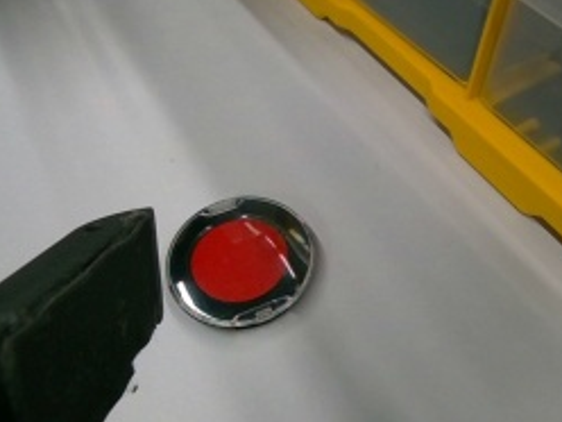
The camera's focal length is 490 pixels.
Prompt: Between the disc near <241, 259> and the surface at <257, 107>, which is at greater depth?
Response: The surface at <257, 107> is the farther one.

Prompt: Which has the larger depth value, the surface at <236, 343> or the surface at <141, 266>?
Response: That would be the surface at <236, 343>.

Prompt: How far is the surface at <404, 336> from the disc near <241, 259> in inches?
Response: Approximately 2.9 inches.

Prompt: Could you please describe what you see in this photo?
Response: A shiny, dark round object with a red circle in its middle lies on a pale, smooth surface. A dark gripper finger reaches in from the lower left, close to the round object. In the upper right is part of a yellow-framed item with clear panels.

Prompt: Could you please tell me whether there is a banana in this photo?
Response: No, there isn't.

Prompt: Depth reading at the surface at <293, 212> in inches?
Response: Maybe 8.8 inches.

